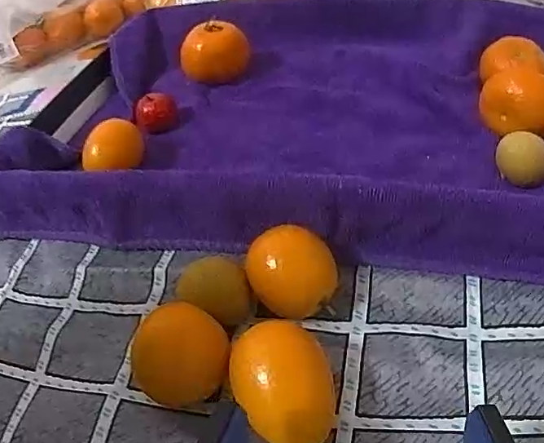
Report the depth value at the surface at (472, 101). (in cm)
It's about 25.2 centimeters away.
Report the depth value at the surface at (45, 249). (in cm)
It's about 23.7 centimeters away.
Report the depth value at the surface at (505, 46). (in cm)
It's about 24.5 centimeters away.
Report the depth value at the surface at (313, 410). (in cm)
It's about 13.7 centimeters away.
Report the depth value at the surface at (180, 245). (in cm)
It's about 21.3 centimeters away.
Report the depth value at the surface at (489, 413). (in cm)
It's about 9.6 centimeters away.
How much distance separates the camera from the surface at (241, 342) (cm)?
Somewhere near 15.4 centimeters.
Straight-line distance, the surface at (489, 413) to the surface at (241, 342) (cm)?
My estimate is 8.1 centimeters.
